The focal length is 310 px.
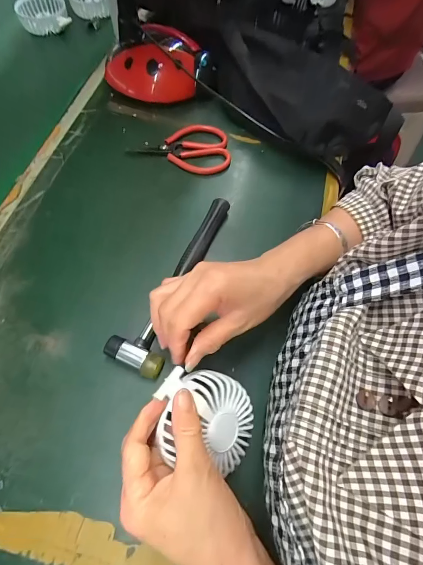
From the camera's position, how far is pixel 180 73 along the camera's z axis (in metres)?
0.467

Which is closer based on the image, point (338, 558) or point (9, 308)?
point (338, 558)

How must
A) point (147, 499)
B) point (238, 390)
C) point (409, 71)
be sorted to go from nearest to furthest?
point (147, 499)
point (238, 390)
point (409, 71)

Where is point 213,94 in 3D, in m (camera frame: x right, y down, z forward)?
(0.004, -0.284, 0.473)

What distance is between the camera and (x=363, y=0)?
57.6 cm

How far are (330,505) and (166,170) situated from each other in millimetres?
423

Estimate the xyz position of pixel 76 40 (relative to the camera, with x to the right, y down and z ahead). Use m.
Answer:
(-0.268, -0.482, 0.621)

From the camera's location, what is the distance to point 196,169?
445 mm

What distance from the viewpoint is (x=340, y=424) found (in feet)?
0.651

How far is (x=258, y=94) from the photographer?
434 millimetres

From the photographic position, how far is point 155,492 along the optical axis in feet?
0.678

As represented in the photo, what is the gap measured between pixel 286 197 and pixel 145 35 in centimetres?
32.7

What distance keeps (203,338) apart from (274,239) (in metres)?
0.294

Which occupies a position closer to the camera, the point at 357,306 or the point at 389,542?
the point at 389,542

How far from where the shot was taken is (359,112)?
0.446 m

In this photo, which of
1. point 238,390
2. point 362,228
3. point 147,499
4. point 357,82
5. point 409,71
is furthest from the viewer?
point 409,71

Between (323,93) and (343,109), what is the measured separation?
0.037 m

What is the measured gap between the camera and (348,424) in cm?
20.2

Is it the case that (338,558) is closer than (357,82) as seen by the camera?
Yes

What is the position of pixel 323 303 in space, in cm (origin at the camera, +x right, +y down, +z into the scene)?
(9.4, 1.8, 26.3)

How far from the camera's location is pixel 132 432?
0.230m

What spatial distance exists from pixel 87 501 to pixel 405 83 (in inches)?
41.96

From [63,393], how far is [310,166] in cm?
42.7
